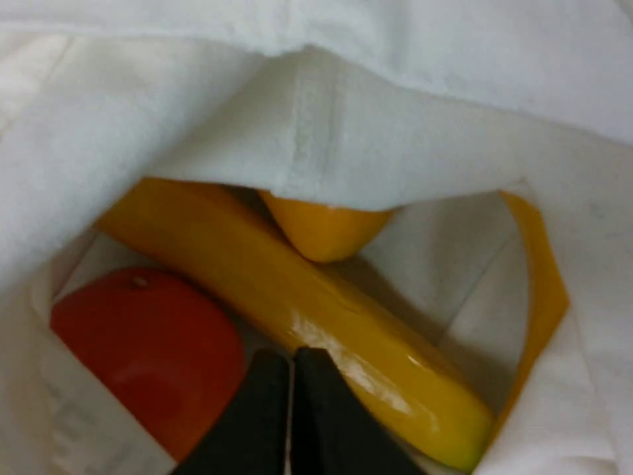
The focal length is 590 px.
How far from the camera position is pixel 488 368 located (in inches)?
8.57

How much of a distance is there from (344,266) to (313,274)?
2.7 centimetres

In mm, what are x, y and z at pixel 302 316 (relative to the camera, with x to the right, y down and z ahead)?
(-4, 26, 193)

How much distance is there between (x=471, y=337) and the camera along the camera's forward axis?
21.9 cm

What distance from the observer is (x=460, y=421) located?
19.3cm

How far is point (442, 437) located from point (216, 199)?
10.5 centimetres

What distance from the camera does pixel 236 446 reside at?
0.233 ft

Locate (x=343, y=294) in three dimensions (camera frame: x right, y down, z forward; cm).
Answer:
(0.9, 1.9, 19.5)

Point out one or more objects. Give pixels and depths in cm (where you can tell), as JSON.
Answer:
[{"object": "fruit", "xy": [143, 344]}, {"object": "banana", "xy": [314, 309], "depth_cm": 19.3}]

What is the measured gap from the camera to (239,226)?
194 millimetres

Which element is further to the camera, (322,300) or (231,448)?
(322,300)

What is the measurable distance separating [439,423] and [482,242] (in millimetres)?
67

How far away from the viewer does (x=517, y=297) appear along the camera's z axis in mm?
218

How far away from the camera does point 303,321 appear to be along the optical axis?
193 millimetres

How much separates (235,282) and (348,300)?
0.037 m

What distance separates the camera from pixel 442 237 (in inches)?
8.64
